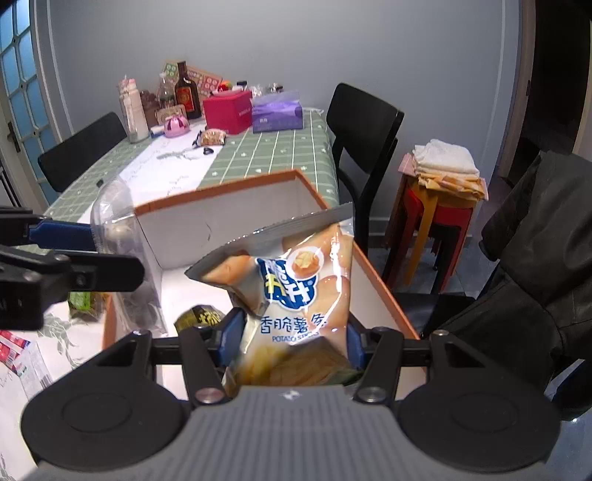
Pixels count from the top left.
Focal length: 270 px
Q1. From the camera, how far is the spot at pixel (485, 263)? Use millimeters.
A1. 1304 mm.

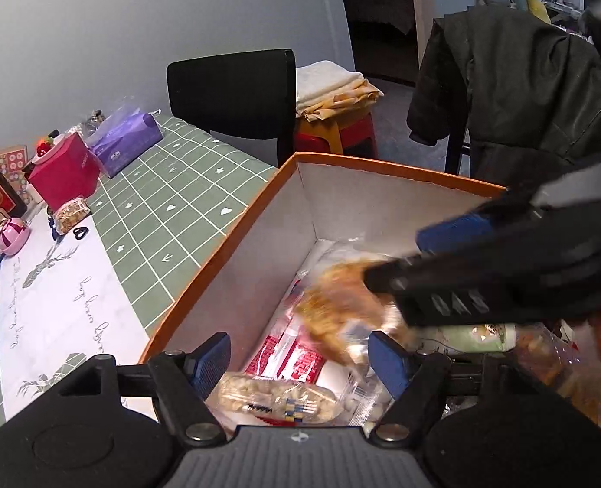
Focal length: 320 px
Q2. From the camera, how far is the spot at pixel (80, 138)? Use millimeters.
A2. 574 mm.

